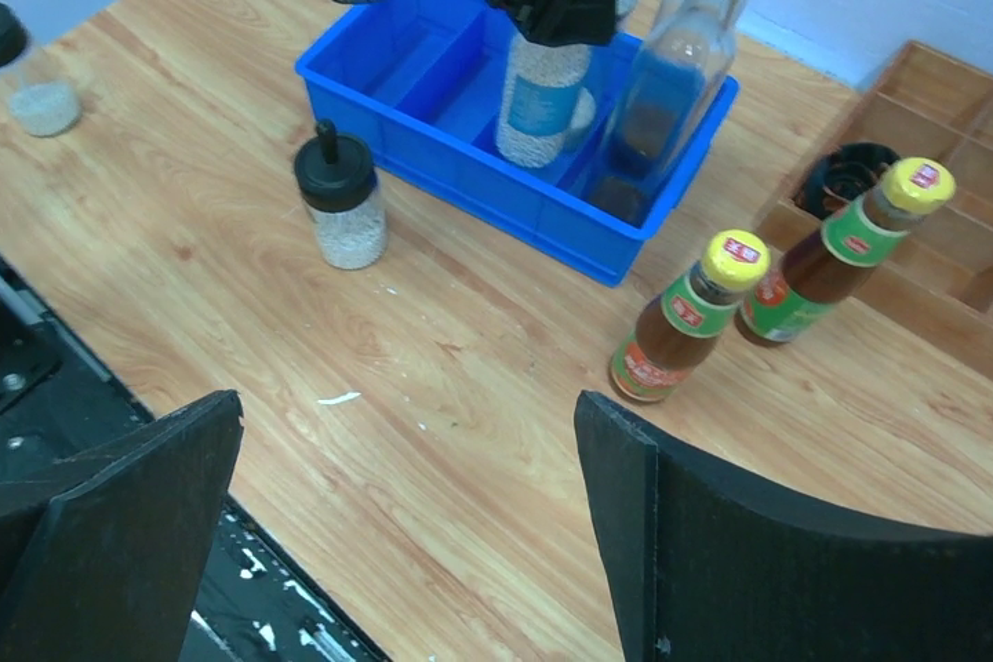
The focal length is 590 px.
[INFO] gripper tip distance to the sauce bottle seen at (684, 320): 265 millimeters.
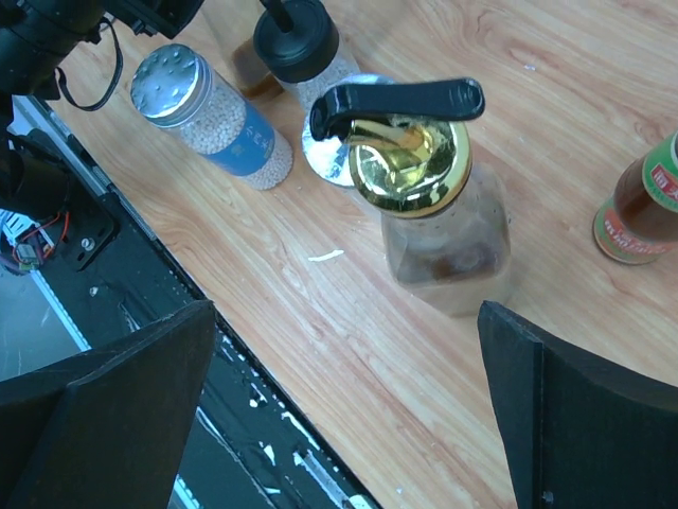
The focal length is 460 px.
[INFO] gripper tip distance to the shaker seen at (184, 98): 228 millimeters.
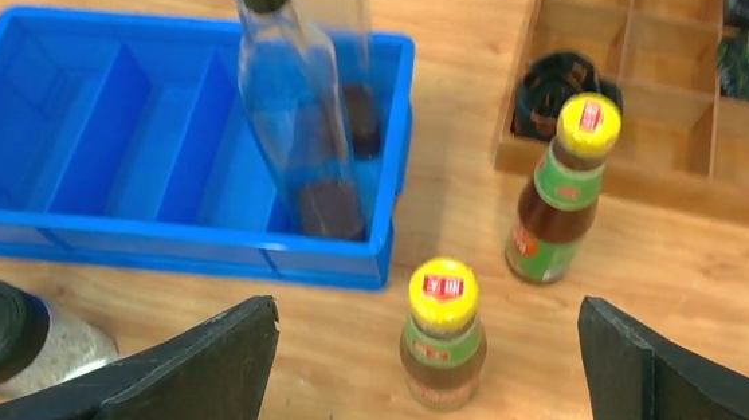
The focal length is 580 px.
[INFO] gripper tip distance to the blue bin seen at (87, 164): 434 millimeters.
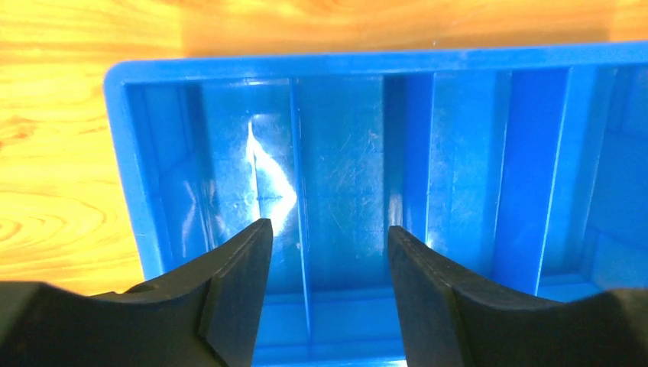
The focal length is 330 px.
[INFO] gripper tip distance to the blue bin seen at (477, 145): 171 millimeters.
